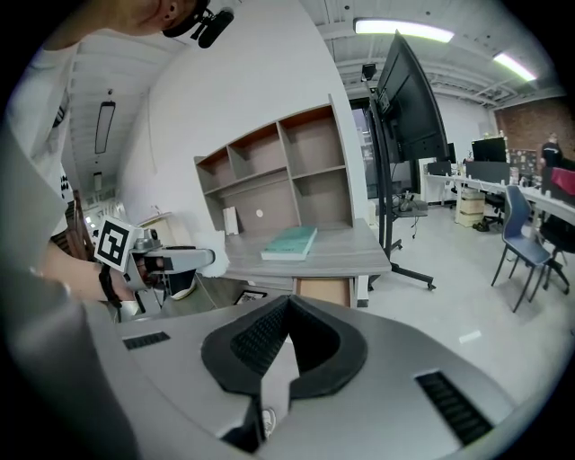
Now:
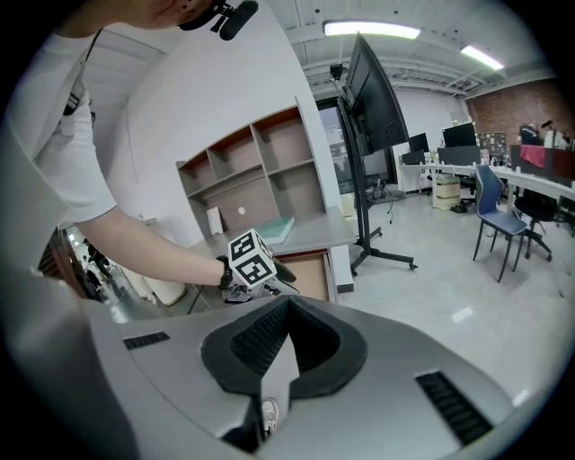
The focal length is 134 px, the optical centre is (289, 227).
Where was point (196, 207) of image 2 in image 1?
[212, 204]
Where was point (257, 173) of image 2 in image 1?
[280, 175]
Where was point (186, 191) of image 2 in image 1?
[203, 188]
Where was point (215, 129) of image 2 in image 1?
[237, 125]
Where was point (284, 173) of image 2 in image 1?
[310, 178]
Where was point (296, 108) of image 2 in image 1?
[329, 107]
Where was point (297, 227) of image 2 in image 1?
[321, 240]
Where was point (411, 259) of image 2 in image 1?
[430, 278]
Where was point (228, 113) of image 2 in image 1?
[252, 108]
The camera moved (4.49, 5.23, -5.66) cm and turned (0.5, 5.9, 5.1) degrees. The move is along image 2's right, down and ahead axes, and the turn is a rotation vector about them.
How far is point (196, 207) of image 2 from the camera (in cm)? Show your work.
Match in image 1: (212, 204)
Lens distortion: too large to triangulate
Depth ≈ 87.2 cm
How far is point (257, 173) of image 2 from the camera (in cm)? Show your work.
Match in image 1: (280, 175)
Lens distortion: small
With the camera's turn undone = (280, 175) rotated by (-0.5, -5.9, -5.1) degrees = (261, 177)
Parallax in x = 261 − 257 = 4 px, too small to triangulate
Depth ≈ 78.0 cm
